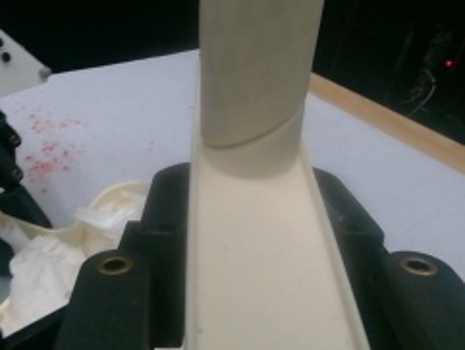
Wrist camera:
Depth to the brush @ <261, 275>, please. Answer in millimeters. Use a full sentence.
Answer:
Seen from the camera, the brush @ <261, 275> lies at a depth of 76 millimeters.
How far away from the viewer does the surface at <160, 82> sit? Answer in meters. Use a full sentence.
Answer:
The surface at <160, 82> is at a depth of 0.49 meters.
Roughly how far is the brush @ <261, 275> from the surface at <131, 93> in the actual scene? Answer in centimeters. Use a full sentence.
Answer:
distance from the brush @ <261, 275> to the surface at <131, 93> is roughly 41 centimeters
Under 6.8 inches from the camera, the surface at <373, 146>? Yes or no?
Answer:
No
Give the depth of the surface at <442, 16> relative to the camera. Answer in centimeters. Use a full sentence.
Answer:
The surface at <442, 16> appears at a camera distance of 161 centimeters.
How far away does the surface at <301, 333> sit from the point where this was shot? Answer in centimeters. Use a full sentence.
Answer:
The distance from the camera to the surface at <301, 333> is 7 centimeters.
